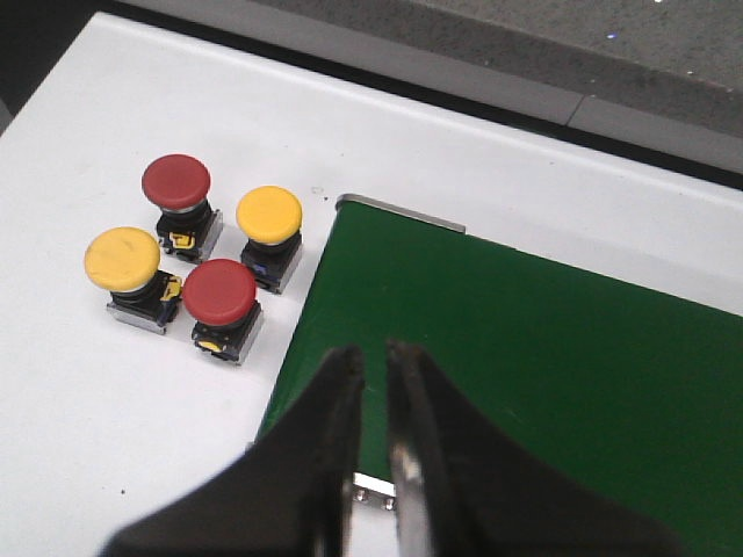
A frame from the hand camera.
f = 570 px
Q1. Work out how far the yellow button @ [122, 258] is from the camera's viewpoint. Answer in a sentence.
A1. The yellow button @ [122, 258] sits about 0.302 m away.

Q2. the depth at the red button @ [221, 287]? Tell me briefly.
A2. Approximately 0.301 m.

Q3. How wide do my fingers need to spread to hold the red button @ [221, 287]? Answer in a sentence.
A3. I'd say 0.037 m.

